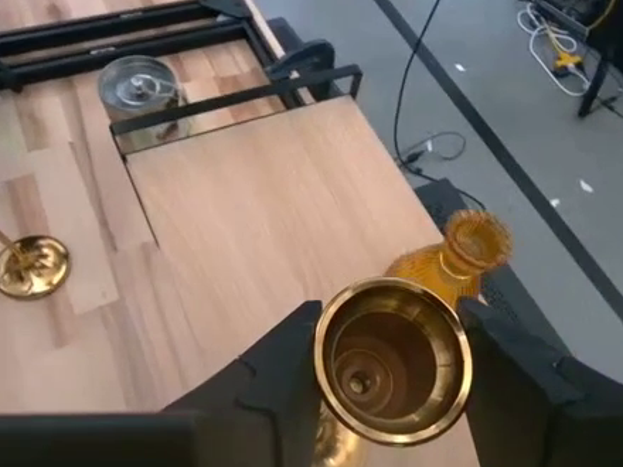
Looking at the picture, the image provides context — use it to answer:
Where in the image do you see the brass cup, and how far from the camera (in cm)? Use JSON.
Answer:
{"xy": [392, 362], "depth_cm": 10.2}

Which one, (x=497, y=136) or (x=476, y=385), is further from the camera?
(x=497, y=136)

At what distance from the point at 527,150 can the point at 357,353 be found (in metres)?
1.863

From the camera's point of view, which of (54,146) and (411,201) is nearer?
(411,201)

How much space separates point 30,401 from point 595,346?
1.493 m

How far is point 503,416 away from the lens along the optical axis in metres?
0.074

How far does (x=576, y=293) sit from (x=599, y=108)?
93.6cm

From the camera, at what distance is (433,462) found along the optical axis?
27.6cm

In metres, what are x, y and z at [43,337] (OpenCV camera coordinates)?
(-0.244, 0.095, 0.434)

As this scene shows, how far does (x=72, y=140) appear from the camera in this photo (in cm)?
54.2

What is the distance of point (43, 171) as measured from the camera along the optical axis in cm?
51.9

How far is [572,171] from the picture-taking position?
1.701 metres

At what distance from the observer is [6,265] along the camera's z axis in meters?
0.453

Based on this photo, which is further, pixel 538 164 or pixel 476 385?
pixel 538 164

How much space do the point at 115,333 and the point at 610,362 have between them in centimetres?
145.6

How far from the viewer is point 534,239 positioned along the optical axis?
1.535 metres

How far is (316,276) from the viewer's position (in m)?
0.329

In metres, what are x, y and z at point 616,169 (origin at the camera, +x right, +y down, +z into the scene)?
(1.210, -0.256, 1.728)
